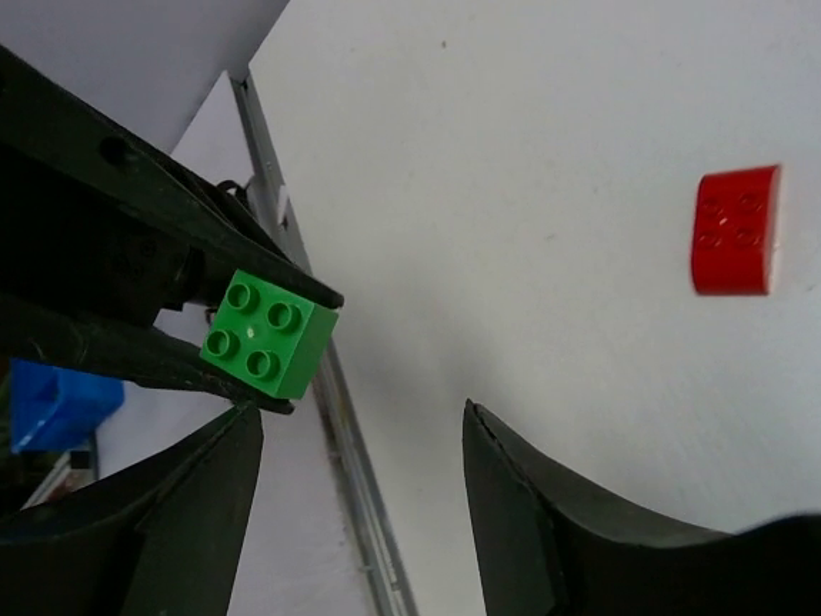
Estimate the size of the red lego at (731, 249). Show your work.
True span ≈ 6.0 cm
Edge pixels: (727, 295), (739, 170)
Span in the image = sqrt((739 - 727)^2 + (295 - 170)^2) = 126 px
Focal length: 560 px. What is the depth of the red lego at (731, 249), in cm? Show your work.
Depth = focal length * true span / span in the image = 560 * 6.0 / 126 = 26.7 cm
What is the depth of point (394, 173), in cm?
45.9
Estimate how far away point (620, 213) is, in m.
0.320
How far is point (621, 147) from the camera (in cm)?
32.5
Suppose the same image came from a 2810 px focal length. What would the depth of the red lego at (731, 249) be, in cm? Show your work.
Depth = focal length * true span / span in the image = 2810 * 6.0 / 126 = 133.8 cm
